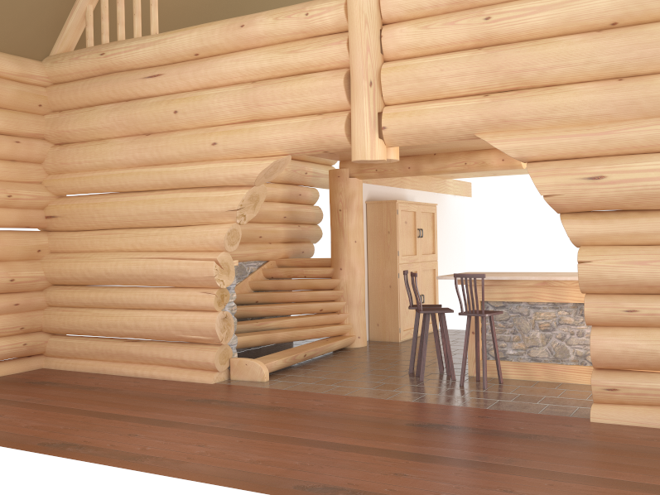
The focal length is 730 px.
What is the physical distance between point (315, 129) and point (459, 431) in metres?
3.71

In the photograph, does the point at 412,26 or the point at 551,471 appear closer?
the point at 551,471

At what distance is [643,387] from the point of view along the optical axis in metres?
6.62

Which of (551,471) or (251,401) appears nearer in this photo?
(551,471)

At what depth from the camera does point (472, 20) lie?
7442 mm

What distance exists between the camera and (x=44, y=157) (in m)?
10.5

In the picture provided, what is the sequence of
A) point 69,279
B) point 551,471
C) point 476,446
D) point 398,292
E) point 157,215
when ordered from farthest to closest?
point 398,292 → point 69,279 → point 157,215 → point 476,446 → point 551,471

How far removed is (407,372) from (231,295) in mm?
2476

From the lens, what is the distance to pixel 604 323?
6.82m

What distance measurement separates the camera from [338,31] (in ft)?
27.4

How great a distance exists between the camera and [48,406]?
802 centimetres

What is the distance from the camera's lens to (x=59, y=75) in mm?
10505

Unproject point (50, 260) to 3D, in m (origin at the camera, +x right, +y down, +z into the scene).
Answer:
(-3.97, 0.18, 10.51)

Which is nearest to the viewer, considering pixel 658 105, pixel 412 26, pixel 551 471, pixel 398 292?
pixel 551 471

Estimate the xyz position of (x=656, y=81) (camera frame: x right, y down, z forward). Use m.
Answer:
(2.94, -1.49, 6.56)

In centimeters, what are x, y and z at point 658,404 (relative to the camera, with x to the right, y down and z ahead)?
(297, 142, 660)

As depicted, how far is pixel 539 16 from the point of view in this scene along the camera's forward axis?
280 inches

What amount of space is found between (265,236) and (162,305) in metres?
2.95

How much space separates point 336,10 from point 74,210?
4.72m

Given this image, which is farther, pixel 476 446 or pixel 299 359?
pixel 299 359

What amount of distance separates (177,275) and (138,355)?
1.30 meters

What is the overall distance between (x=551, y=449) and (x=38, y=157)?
26.2 ft

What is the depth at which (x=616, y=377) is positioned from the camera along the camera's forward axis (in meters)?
6.76
